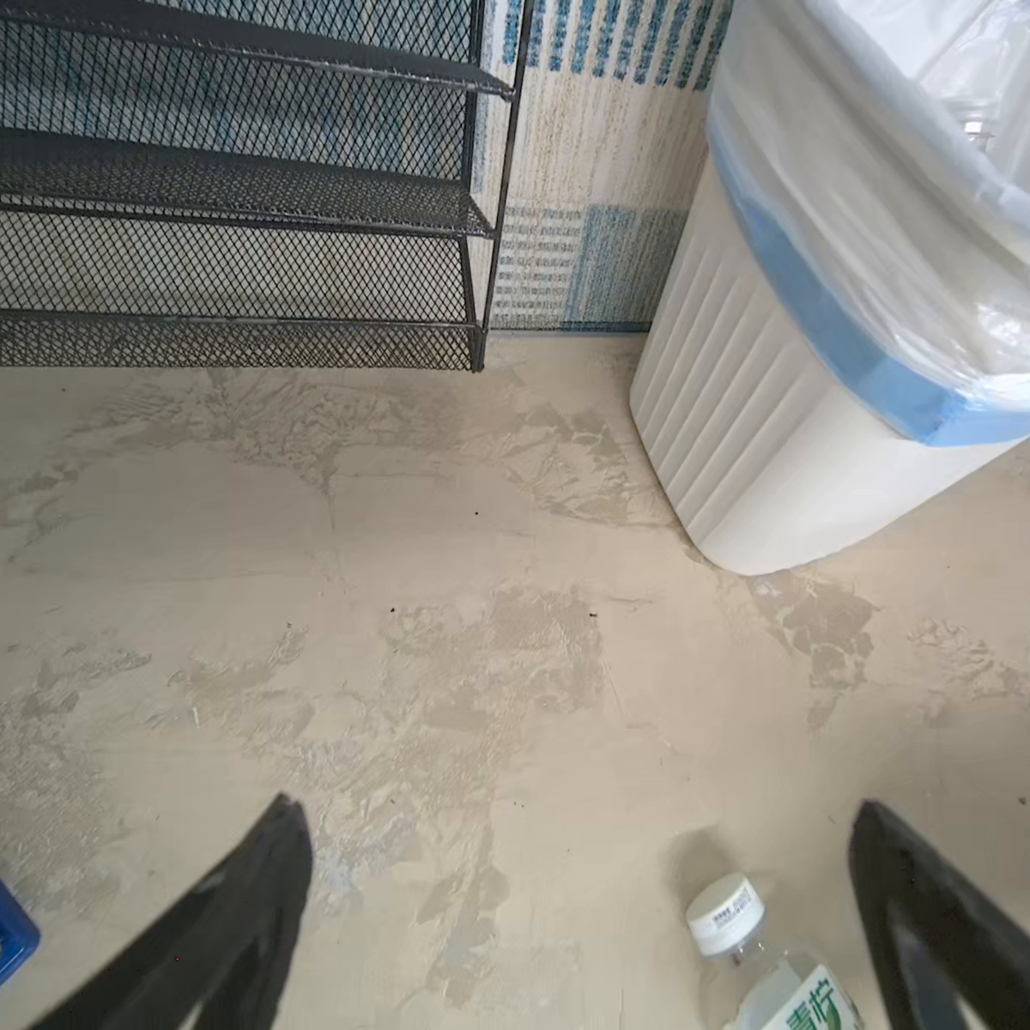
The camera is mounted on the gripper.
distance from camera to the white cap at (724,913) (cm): 29.7
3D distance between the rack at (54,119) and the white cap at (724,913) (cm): 55.2
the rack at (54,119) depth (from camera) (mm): 329
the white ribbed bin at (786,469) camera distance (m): 0.322
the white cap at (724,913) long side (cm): 3.9
